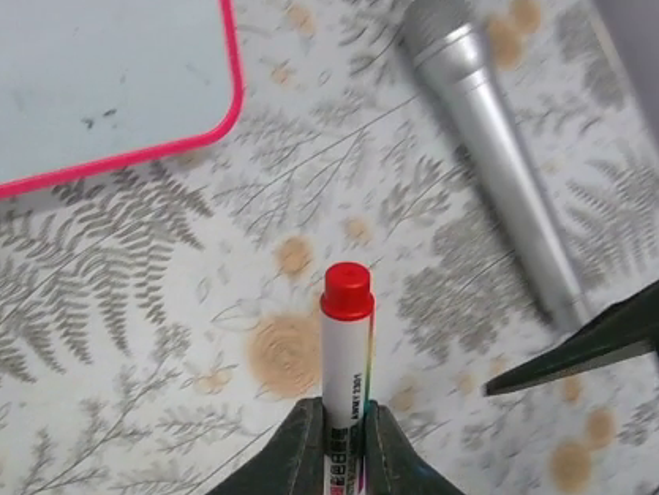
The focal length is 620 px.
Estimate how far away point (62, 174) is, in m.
0.267
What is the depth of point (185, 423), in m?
0.310
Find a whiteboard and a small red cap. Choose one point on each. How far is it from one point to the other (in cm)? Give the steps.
Whiteboard: at (18, 75), depth ≈ 24.4 cm
Small red cap: at (348, 301), depth ≈ 12.4 cm
Difference in the image plane ≈ 16.4 cm
Depth difference = 24.4 - 12.4 = 12.0 cm
Distance = √(difference in the image plane² + depth difference²) = √(16.4² + 12.0²) = 20.3 cm
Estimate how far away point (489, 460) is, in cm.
39.5
